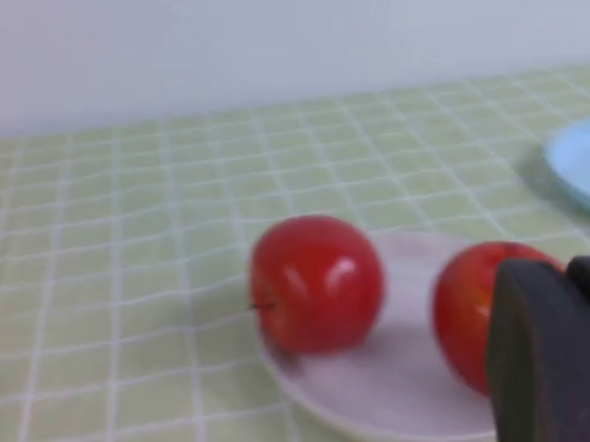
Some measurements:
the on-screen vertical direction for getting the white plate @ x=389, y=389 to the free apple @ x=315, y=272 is up
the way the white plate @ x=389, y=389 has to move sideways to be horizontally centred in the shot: left.
